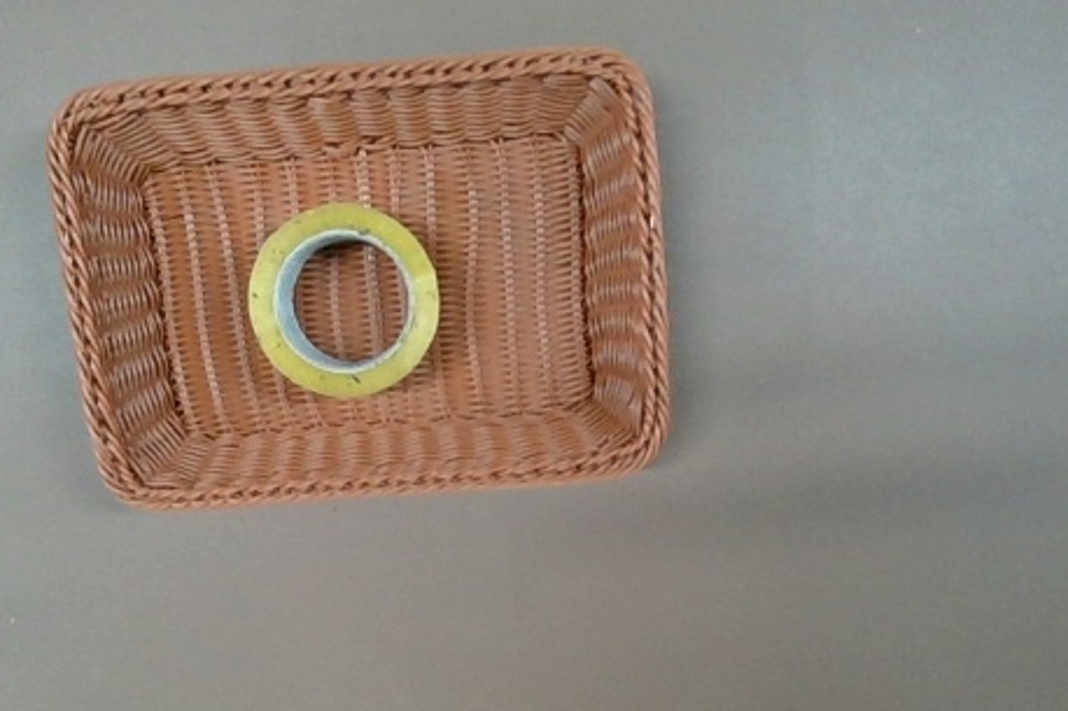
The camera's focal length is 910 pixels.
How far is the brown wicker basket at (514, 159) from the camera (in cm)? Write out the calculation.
Actual size ≈ 34.1 cm
Opposite edges: (71, 300), (660, 258)
Size in the image = √((660 − 71)² + (300 − 258)²) = 590 px
Distance from the camera = focal length × actual size ÷ size in the image = 910 × 34.1 ÷ 590 = 52.6 cm
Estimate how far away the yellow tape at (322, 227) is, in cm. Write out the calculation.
Actual size ≈ 11.2 cm
Opposite edges: (257, 257), (430, 344)
Size in the image = √((430 − 257)² + (344 − 257)²) = 194 px
Distance from the camera = focal length × actual size ÷ size in the image = 910 × 11.2 ÷ 194 = 52.5 cm
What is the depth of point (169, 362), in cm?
58.5
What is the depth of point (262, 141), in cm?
54.6
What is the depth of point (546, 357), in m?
0.588
